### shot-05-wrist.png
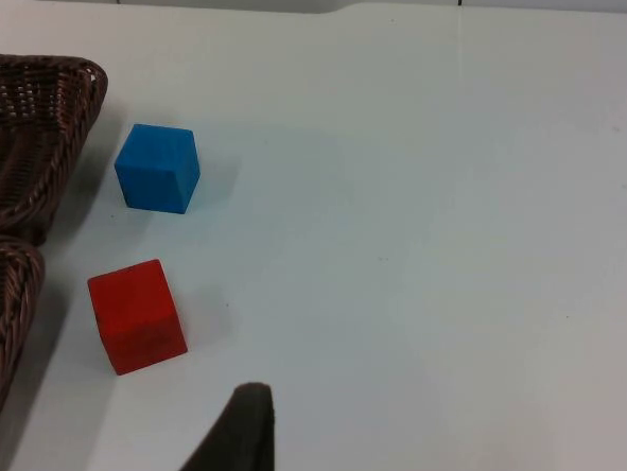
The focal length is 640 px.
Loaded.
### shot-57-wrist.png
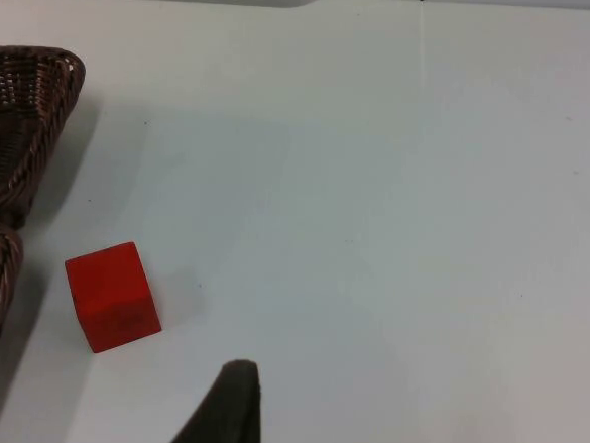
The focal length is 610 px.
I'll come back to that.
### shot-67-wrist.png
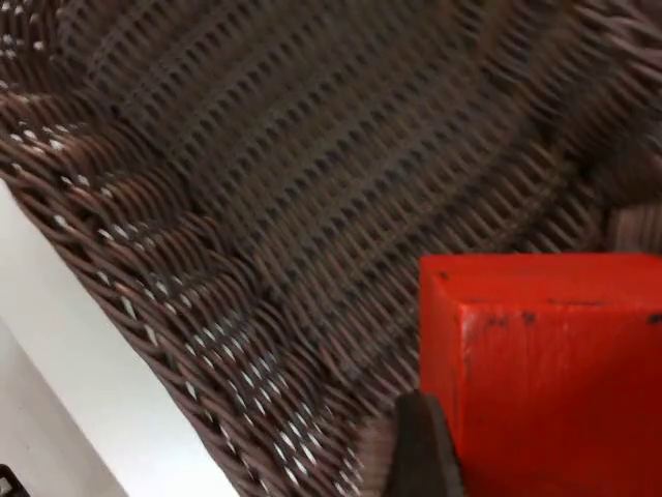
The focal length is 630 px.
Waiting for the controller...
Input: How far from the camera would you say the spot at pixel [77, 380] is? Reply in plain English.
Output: The depth at the spot at pixel [77, 380] is 27.1 centimetres.
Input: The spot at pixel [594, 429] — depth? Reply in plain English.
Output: Seen from the camera, the spot at pixel [594, 429] lies at a depth of 9.3 centimetres.
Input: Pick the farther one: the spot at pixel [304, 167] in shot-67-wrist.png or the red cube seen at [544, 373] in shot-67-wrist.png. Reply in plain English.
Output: Checking the spot at pixel [304, 167] in shot-67-wrist.png against the red cube seen at [544, 373] in shot-67-wrist.png, the farther from the camera turns out to be the spot at pixel [304, 167] in shot-67-wrist.png.
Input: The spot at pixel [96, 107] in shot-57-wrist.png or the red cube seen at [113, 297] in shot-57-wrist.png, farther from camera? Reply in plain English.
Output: For the spot at pixel [96, 107] in shot-57-wrist.png versus the red cube seen at [113, 297] in shot-57-wrist.png, the deeper object is the spot at pixel [96, 107] in shot-57-wrist.png.
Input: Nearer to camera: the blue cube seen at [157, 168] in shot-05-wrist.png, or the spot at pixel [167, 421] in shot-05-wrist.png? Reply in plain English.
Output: In the depth comparison of the blue cube seen at [157, 168] in shot-05-wrist.png and the spot at pixel [167, 421] in shot-05-wrist.png, the closer one is the spot at pixel [167, 421] in shot-05-wrist.png.
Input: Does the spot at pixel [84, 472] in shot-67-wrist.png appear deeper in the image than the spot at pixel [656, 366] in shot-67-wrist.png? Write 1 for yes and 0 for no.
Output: 1
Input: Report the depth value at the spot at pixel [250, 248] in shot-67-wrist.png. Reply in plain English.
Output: The range from the camera to the spot at pixel [250, 248] in shot-67-wrist.png is 25.5 centimetres.
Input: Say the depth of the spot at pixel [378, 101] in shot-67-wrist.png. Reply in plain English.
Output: The distance between the lens and the spot at pixel [378, 101] in shot-67-wrist.png is 24.8 centimetres.
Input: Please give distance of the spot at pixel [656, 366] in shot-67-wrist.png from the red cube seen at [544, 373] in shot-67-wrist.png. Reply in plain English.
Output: distance from the spot at pixel [656, 366] in shot-67-wrist.png to the red cube seen at [544, 373] in shot-67-wrist.png is roughly 1.6 centimetres
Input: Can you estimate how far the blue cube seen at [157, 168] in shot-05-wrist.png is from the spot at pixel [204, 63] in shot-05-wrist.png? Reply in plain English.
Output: The distance from the spot at pixel [204, 63] in shot-05-wrist.png to the blue cube seen at [157, 168] in shot-05-wrist.png is 21.4 centimetres.
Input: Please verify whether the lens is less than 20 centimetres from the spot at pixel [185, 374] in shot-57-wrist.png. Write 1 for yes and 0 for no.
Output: 0
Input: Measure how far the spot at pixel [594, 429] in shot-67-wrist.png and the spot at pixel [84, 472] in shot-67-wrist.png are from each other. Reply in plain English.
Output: A straight line from the spot at pixel [594, 429] in shot-67-wrist.png to the spot at pixel [84, 472] in shot-67-wrist.png would be 24.0 centimetres long.
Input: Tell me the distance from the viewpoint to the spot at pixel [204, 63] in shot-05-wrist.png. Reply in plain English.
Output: The spot at pixel [204, 63] in shot-05-wrist.png has a depth from the camera of 66.2 centimetres.
